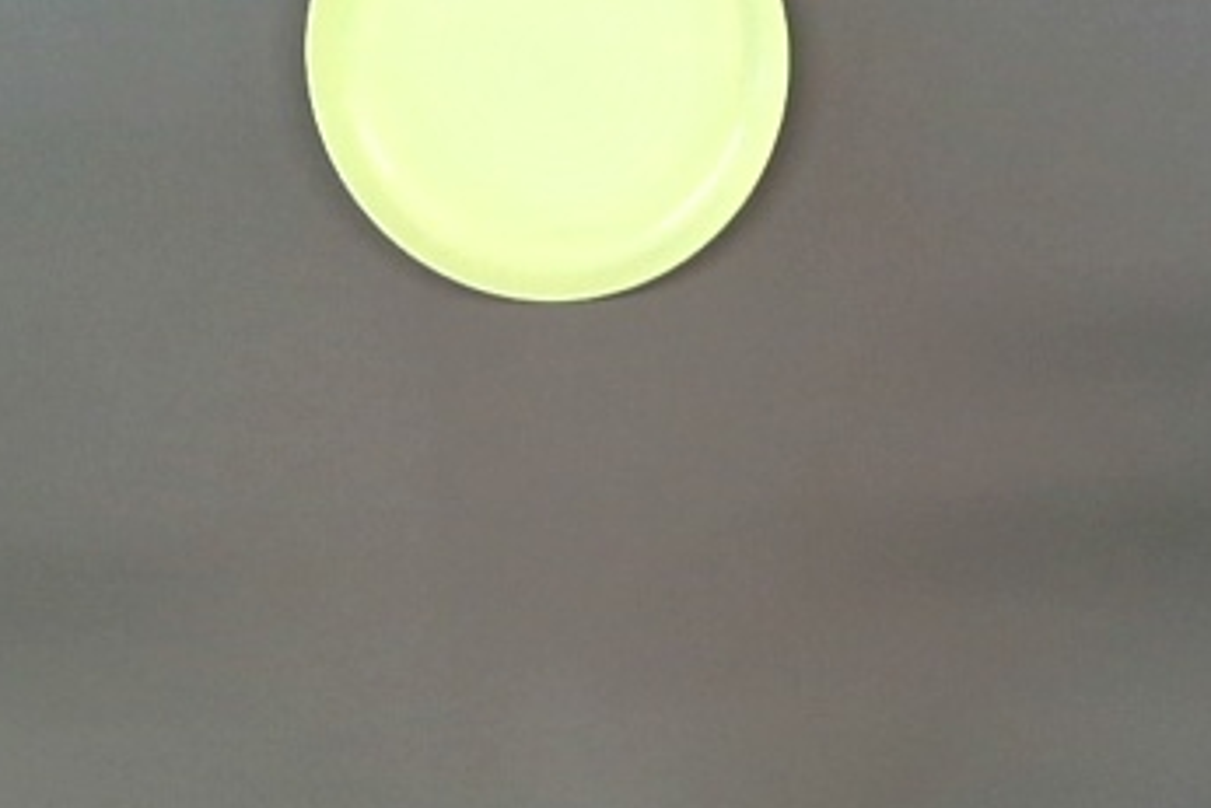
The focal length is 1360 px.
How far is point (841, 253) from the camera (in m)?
0.554
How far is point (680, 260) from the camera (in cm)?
54.3
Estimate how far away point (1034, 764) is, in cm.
62.0
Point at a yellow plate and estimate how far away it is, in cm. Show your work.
Location: (547, 12)
Edges: (306, 54), (785, 54)
Size in pixels = 785 − 306 = 479 px
Real size ≈ 18.4 cm
Depth = focal length × real size / size in pixels = 1360 × 18.4 / 479 = 52.2 cm
